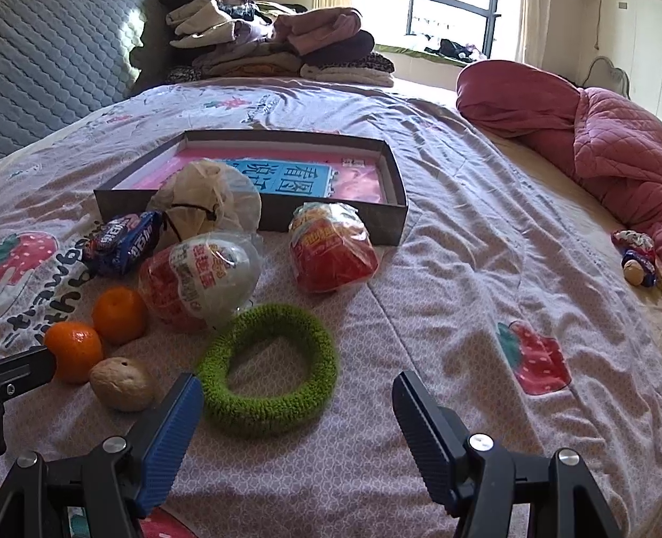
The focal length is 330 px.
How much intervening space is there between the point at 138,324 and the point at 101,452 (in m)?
0.13

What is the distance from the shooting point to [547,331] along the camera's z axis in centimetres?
20.5

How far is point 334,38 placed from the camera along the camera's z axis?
107.0cm

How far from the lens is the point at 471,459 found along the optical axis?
66mm

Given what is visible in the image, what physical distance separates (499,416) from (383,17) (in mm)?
3640

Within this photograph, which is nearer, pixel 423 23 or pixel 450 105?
pixel 450 105

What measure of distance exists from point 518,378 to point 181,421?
0.19m

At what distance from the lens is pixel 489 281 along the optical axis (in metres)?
0.25

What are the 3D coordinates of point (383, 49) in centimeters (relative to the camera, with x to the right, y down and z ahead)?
(49.9, -192.3, 239.3)

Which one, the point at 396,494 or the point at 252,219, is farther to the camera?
the point at 252,219

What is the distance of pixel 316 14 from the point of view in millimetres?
1046

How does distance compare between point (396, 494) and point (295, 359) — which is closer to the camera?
point (396, 494)

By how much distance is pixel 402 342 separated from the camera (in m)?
0.19

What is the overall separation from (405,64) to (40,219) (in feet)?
9.76

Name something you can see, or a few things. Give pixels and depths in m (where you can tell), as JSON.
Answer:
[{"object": "blue snack packet", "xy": [125, 241], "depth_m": 0.193}, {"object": "shallow dark box", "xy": [389, 223], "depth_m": 0.267}, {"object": "green fuzzy ring", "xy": [269, 367]}, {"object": "walnut", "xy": [123, 383], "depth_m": 0.127}, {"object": "pink quilt", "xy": [613, 153]}, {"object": "pale drawstring pouch", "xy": [207, 199], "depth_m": 0.214}]

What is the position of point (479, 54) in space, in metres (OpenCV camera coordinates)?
(1.535, -2.154, 2.528)

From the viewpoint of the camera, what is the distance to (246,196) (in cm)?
22.7

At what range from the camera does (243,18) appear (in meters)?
1.17
